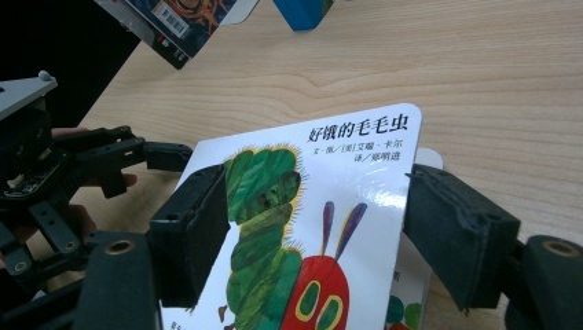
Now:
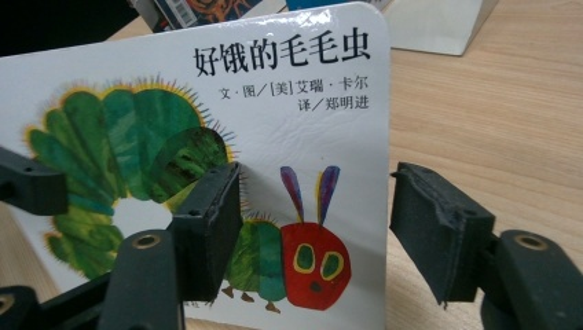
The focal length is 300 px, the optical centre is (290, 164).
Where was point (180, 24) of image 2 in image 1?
[175, 34]
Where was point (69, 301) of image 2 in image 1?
on the gripper
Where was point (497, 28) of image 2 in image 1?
out of view
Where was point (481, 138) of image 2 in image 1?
[477, 54]
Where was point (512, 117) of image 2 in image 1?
[506, 24]
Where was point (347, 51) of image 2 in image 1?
moved
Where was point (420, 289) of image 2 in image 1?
hidden
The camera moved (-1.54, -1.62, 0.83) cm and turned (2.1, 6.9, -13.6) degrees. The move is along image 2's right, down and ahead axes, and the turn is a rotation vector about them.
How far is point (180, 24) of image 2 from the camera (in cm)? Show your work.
In image 1: (175, 34)
Lens distortion: small
Corrected for the turn = (175, 34) rotated by (-2.1, -6.9, 13.6) degrees = (169, 13)
Parallax in x = 169 - 180 = -11 px
Pixels from centre = 169 - 290 = -121 px
Depth = (focal length * move right - pixels from centre * move ahead) / parallax = (300 * (-1.54) - (-121) * 0.83) / (-11) = (-462 - (-100.43)) / (-11) = -361.57 / (-11) = 32.9 cm
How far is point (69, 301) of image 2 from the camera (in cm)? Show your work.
In image 1: it moves with the camera, so can't triangulate
Estimated depth ~ 6.0 cm
